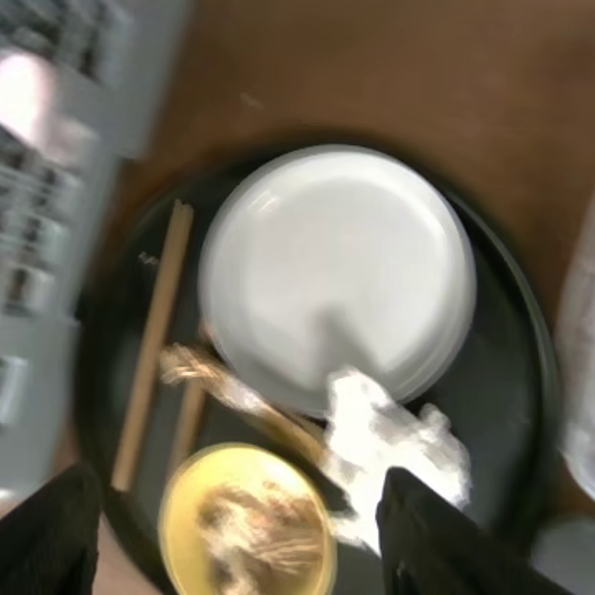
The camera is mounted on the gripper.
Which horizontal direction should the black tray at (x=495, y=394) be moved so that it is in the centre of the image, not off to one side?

Left

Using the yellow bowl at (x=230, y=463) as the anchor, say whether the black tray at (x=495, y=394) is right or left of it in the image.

Right

